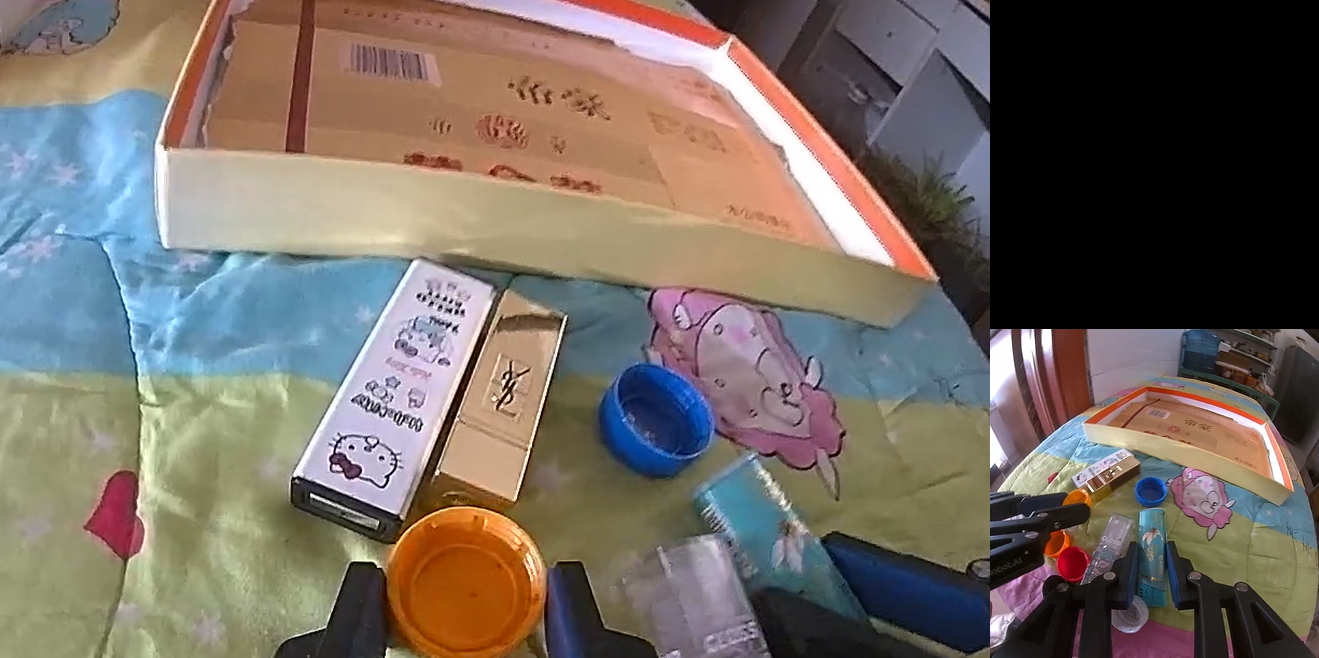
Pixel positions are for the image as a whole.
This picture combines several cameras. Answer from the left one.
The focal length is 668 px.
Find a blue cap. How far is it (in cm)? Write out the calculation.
Location: (654, 416)
Endpoints: (613, 379), (695, 462)
Size in pixels = √((695 - 613)² + (462 - 379)²) = 117 px
True size ≈ 3.1 cm
Distance from the camera = focal length · true size / size in pixels = 668 · 3.1 / 117 = 17.7 cm
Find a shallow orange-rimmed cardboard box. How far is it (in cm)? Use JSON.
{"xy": [311, 210], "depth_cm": 16.6}
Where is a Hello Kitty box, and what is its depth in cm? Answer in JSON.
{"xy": [392, 394], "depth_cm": 15.0}
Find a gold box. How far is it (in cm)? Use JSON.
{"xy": [499, 400], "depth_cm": 15.2}
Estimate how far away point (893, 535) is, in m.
0.184
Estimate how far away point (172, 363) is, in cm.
14.8
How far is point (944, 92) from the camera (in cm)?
110.7
